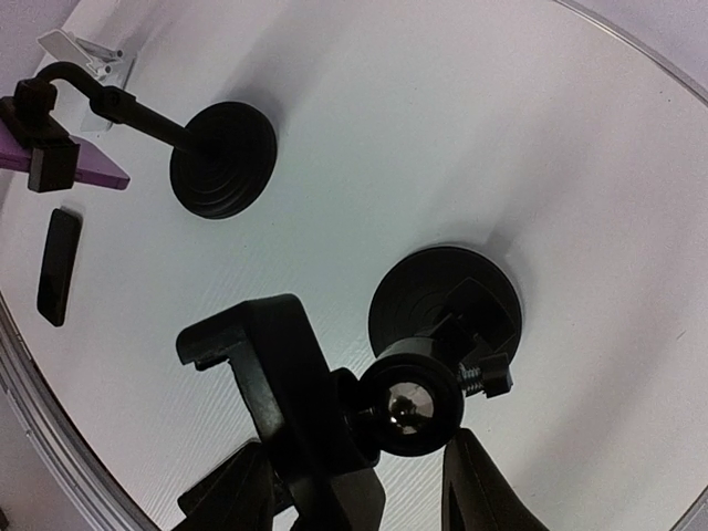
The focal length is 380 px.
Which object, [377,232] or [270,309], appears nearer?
[270,309]

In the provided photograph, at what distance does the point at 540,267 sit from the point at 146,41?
51.4 cm

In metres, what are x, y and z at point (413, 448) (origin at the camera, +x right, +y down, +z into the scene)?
(0.016, 0.043, 0.082)

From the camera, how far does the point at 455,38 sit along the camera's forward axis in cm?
28.2

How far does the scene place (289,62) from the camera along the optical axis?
32.4 centimetres

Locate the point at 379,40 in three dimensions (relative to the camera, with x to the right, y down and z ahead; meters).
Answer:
(0.030, -0.203, 0.301)

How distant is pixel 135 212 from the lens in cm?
36.5

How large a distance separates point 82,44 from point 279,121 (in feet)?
0.91

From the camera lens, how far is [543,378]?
0.25 metres

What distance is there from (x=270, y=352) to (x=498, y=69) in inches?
11.89

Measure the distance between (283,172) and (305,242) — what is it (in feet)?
0.22

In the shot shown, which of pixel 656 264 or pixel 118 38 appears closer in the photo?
pixel 656 264

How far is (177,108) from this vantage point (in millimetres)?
359

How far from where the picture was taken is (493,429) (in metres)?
0.26

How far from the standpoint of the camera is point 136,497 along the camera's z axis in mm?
355

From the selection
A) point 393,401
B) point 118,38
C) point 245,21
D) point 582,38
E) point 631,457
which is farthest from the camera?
point 118,38

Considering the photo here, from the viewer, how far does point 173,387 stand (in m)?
0.34

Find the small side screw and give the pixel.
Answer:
[487, 377]
